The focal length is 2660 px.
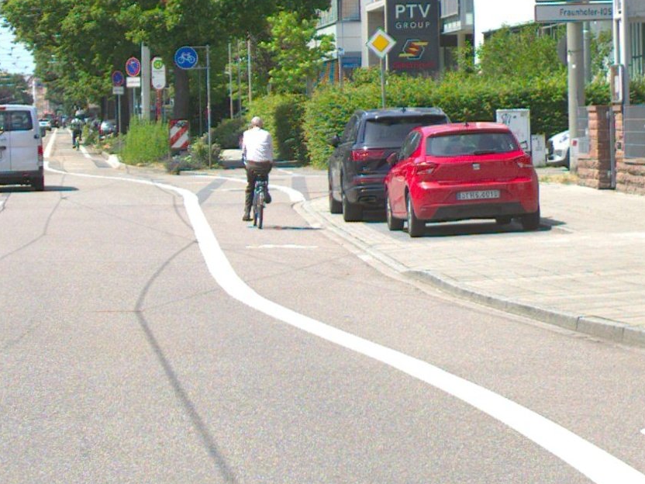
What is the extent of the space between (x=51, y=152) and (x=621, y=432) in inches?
1700

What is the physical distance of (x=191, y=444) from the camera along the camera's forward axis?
475 inches

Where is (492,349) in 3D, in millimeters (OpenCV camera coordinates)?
(1085, 682, 17017)

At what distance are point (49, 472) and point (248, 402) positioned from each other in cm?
285

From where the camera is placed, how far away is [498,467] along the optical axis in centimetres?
1145

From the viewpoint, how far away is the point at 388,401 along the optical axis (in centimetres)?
1399

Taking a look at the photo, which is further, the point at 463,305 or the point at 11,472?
the point at 463,305

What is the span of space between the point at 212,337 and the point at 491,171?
644 inches

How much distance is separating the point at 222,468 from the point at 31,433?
63.3 inches

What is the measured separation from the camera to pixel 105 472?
1117 cm

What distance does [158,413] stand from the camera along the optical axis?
13400mm

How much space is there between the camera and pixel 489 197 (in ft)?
112

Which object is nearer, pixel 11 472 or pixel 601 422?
pixel 11 472

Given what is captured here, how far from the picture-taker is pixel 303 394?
14.4m

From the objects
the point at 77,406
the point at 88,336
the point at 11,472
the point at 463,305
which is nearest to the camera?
the point at 11,472

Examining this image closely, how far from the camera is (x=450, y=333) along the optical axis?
18.4m

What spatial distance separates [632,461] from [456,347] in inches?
225

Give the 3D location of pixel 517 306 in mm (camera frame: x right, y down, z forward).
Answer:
(1514, 496, 20723)

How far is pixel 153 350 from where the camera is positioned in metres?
17.0

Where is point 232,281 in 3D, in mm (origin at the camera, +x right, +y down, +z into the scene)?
(-798, 353, 23705)

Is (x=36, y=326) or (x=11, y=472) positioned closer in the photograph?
(x=11, y=472)

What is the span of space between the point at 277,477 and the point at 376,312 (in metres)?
9.25

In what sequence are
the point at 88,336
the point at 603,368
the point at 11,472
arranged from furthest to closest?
the point at 88,336 → the point at 603,368 → the point at 11,472
